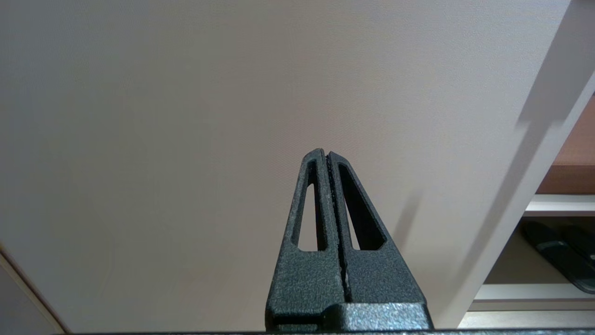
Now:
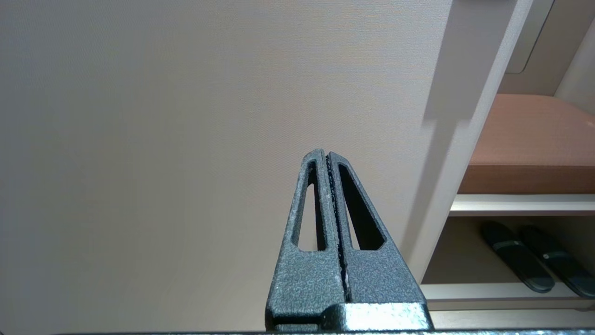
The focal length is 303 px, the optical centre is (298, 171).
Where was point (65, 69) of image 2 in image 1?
[176, 72]
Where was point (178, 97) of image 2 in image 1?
[282, 100]
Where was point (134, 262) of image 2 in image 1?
[207, 263]
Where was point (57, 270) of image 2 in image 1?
[130, 271]
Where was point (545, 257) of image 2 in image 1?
[592, 258]
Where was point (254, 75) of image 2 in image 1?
[361, 77]
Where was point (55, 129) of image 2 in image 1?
[154, 131]
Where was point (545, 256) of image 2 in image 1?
[592, 256]
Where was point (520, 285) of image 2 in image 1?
[569, 286]
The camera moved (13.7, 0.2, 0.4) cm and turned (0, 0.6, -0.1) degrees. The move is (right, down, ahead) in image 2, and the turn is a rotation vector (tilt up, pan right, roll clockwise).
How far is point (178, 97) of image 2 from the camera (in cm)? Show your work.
Match in image 1: (282, 100)
Lens distortion: small
Without the rotation = (282, 100) rotated by (0, -0.6, 0.1) degrees = (279, 100)
Disparity in x = 279 − 178 = 101 px
Pixels from centre = 279 − 298 = -19 px
Depth = (focal length × move right − pixels from centre × move ahead) ÷ disparity = (303 × 13.7 − (-19) × 0.4) ÷ 101 = (4151.1 − (-7.6)) ÷ 101 = 4158.7 ÷ 101 = 41.2 cm
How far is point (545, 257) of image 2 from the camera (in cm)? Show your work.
Match in image 1: (592, 258)
Lens distortion: small
Without the rotation = (592, 258) rotated by (0, -0.6, 0.1) degrees = (586, 258)
Disparity in x = 586 − 545 = 41 px
Pixels from centre = 586 − 298 = 288 px
Depth = (focal length × move right − pixels from centre × move ahead) ÷ disparity = (303 × 13.7 − 288 × 0.4) ÷ 41 = (4151.1 − 115.2) ÷ 41 = 4035.9 ÷ 41 = 98.4 cm
